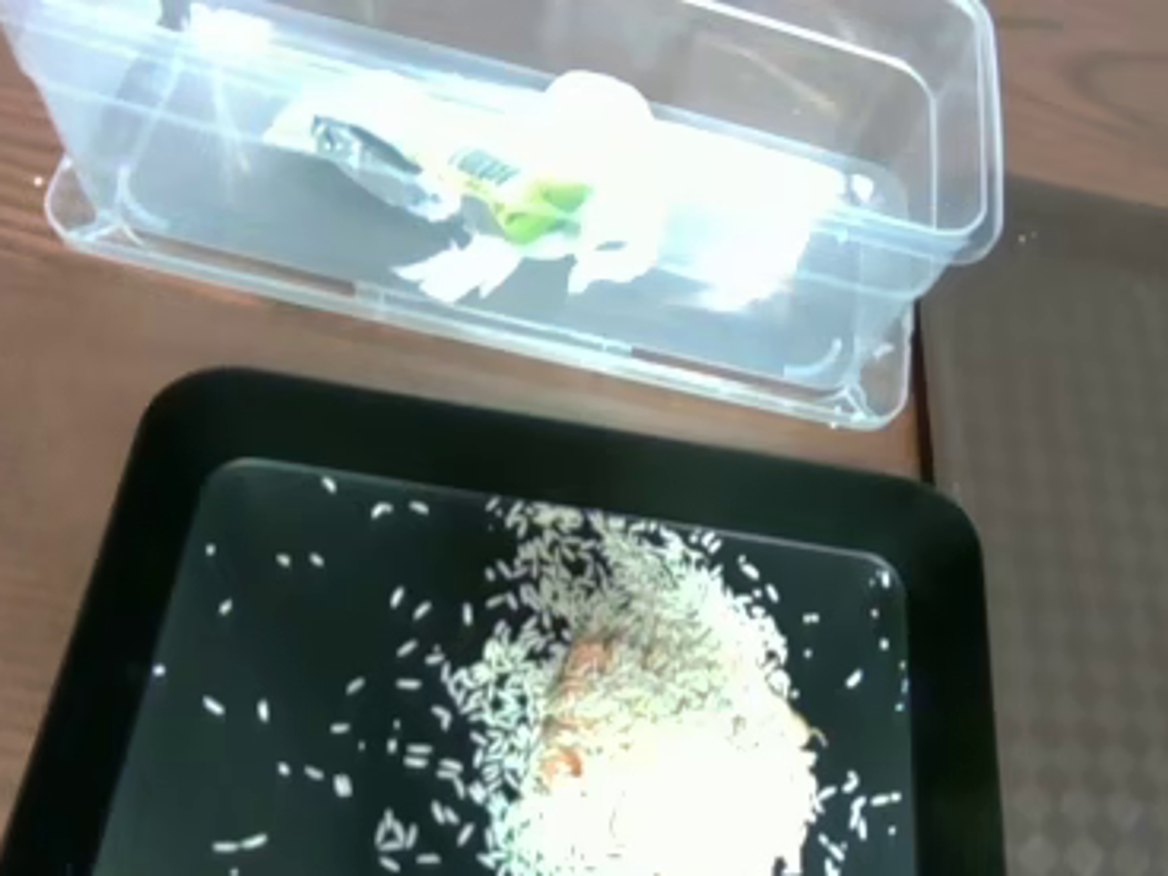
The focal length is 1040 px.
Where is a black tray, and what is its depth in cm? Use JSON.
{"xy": [271, 458], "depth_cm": 34.7}
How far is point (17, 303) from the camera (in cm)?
35.8
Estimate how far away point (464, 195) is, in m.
0.339
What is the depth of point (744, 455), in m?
0.349
